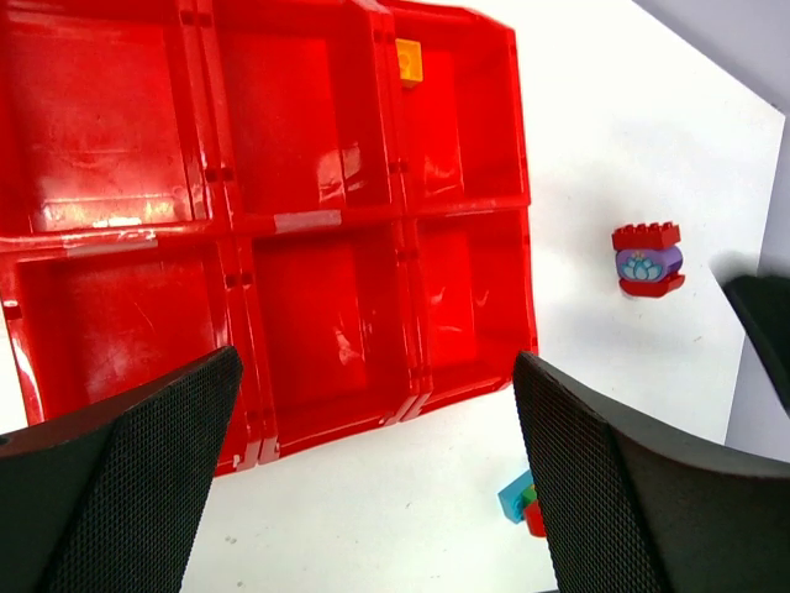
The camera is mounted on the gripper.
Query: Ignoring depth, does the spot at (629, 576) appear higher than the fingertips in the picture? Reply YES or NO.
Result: NO
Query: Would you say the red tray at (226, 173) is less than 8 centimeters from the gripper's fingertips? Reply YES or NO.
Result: NO
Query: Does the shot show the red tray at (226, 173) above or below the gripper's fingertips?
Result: above
